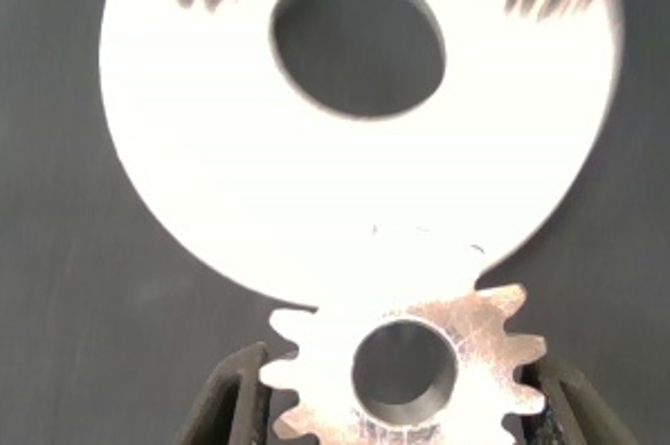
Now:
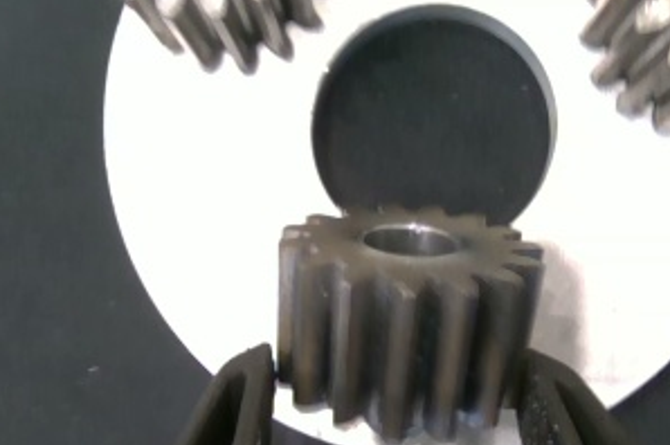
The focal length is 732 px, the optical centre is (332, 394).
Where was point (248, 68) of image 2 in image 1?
[212, 6]
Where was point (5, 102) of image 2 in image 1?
[13, 36]
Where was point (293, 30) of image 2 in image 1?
out of view
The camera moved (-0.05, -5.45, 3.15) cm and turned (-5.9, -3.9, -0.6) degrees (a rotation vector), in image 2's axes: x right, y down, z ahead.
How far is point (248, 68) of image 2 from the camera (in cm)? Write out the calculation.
Match in image 1: (212, 6)
Lens distortion: small
With the camera's turn undone = (212, 6) rotated by (5.9, 3.9, 0.6) degrees = (261, -93)
Disparity in y = -93 - 68 = -161 px
Pixels from centre = -93 - 394 = -487 px
Depth = (focal length × move down - pixels from centre × move ahead) / disparity = (732 × (-5.45) - (-487) × 3.15) / (-161) = (-3989.4 - (-1534.05)) / (-161) = -2455.35 / (-161) = 15.3 cm
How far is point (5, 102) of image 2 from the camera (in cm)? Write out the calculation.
Match in image 1: (13, 36)
Lens distortion: small
With the camera's turn undone = (13, 36) rotated by (5.9, 3.9, 0.6) degrees = (58, -54)
Disparity in y = -54 - 102 = -156 px
Pixels from centre = -54 - 394 = -448 px
Depth = (focal length × move down - pixels from centre × move ahead) / disparity = (732 × (-5.45) - (-448) × 3.15) / (-156) = (-3989.4 - (-1411.2)) / (-156) = -2578.2 / (-156) = 16.5 cm
